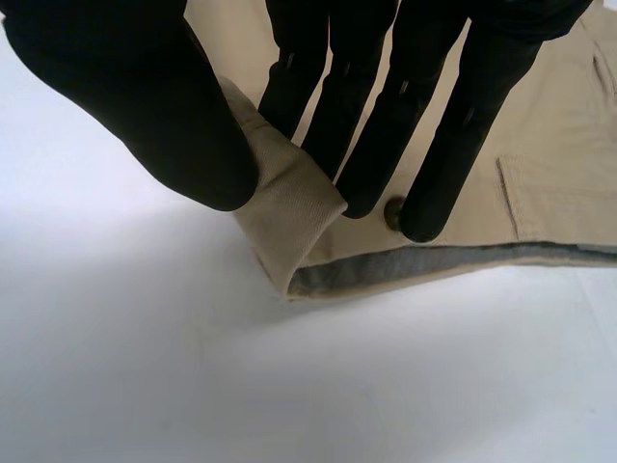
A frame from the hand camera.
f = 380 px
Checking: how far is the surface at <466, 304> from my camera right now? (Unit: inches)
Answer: 9.4
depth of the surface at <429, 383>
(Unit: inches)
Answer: 8.7
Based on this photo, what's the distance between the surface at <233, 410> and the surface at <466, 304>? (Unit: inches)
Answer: 6.0
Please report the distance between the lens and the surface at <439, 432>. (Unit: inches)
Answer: 8.4
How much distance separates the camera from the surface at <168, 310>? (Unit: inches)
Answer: 8.4
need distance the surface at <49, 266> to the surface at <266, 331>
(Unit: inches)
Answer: 5.0
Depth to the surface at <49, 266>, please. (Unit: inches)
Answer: 8.3
